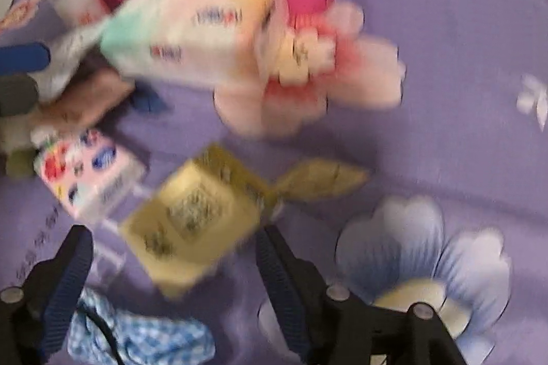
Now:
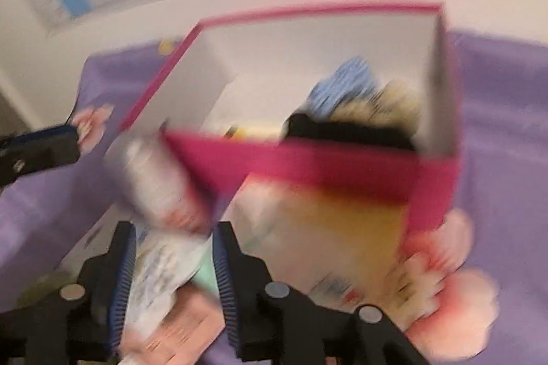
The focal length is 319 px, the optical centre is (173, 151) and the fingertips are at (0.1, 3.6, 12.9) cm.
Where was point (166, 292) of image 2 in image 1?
[74, 61]
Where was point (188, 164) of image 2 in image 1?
out of view
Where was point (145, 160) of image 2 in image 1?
out of view
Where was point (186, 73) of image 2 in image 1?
out of view
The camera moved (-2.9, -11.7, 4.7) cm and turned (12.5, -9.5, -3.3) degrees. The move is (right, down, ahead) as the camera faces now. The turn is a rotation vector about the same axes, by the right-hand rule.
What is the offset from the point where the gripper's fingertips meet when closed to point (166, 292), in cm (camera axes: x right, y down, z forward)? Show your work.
In image 1: (74, 61)
Lens distortion: too large to triangulate
Estimated depth: about 19.7 cm
Right of the camera: about -0.4 cm
Down from the camera: about 9.4 cm
Offset = (right, down, depth) - fingertips = (-0.4, 9.4, 19.7) - (0.1, 3.6, 12.9) = (-0.5, 5.8, 6.8) cm
Between the fingers? no
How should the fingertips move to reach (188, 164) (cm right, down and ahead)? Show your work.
In image 1: out of view, so can't triangulate
Estimated depth: about 28.9 cm
Right of the camera = (x - centre x) * depth / focal length = (188 - 173) * 28.9 / 319 = 1.4 cm
Down from the camera = (y - centre y) * depth / focal length = (164 - 151) * 28.9 / 319 = 1.2 cm
Offset = (right, down, depth) - fingertips = (1.4, 1.2, 28.9) - (0.1, 3.6, 12.9) = (1.3, -2.4, 16.0) cm
Between the fingers? no
